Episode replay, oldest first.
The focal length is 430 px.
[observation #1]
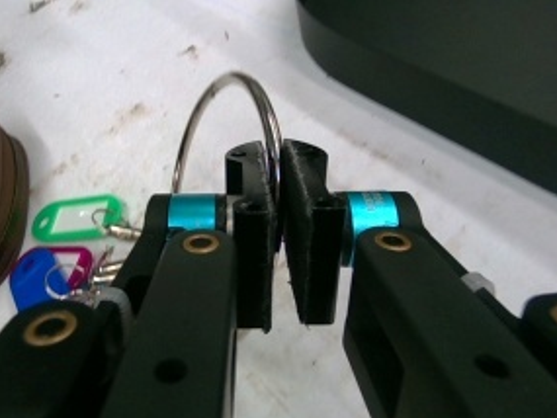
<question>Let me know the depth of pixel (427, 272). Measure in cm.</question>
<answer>6.9 cm</answer>
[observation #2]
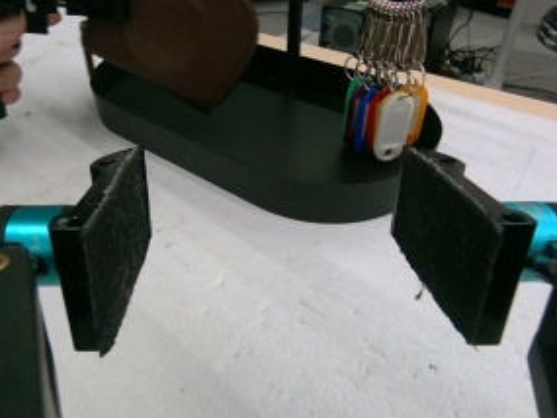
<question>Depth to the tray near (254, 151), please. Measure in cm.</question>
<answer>31.5 cm</answer>
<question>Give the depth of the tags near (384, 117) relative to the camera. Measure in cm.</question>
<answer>27.6 cm</answer>
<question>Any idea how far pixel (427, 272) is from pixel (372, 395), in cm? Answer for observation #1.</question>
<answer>2.4 cm</answer>
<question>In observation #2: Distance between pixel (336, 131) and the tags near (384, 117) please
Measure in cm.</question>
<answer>6.5 cm</answer>
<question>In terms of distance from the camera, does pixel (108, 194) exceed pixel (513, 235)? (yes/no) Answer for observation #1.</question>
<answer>Yes</answer>
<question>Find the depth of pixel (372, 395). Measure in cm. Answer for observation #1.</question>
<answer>7.5 cm</answer>
